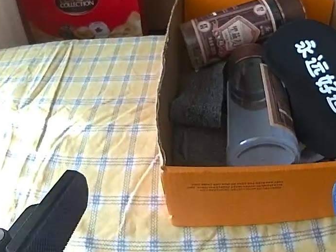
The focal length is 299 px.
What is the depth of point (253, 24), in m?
0.361
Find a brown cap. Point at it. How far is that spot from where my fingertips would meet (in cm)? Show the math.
Where the fingertips would meet: pixel (213, 169), depth: about 12.9 cm
Brown cap: pixel (248, 51), depth: about 34.0 cm
Forward = object depth - fingertip depth = 34.0 - 12.9 = 21.1 cm
Right of the fingertips: about 4.2 cm
Down from the fingertips: about -7.8 cm
Distance = sqrt(forward^2 + right^2 + down^2) = sqrt(21.1^2 + 4.2^2 + (-7.8)^2) = 22.9 cm
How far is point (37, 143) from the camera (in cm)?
30.5
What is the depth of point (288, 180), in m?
0.194
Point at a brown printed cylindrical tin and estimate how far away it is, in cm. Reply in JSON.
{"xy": [242, 26], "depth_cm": 36.0}
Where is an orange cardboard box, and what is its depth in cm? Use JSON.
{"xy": [294, 192], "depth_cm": 20.5}
